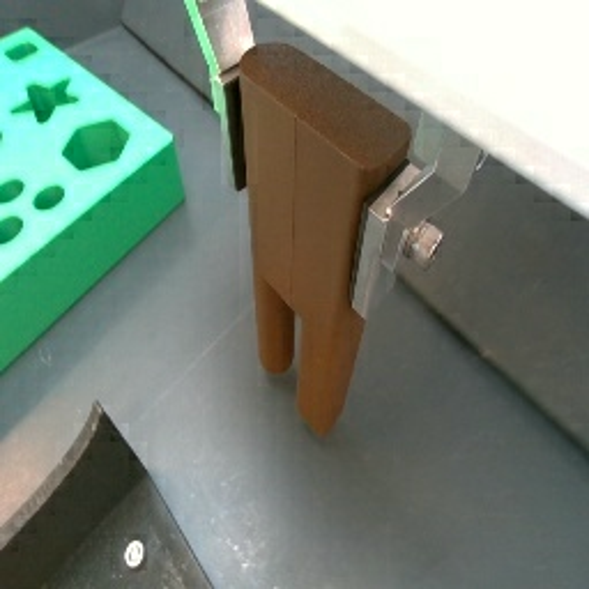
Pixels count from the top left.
foreground pick, the spot at (493, 463) vs the spot at (357, 261): the spot at (357, 261)
the spot at (26, 364) ↔ the spot at (212, 28) distance: 9.0 in
closer to camera (the spot at (26, 364) vs the spot at (212, 28)): the spot at (212, 28)
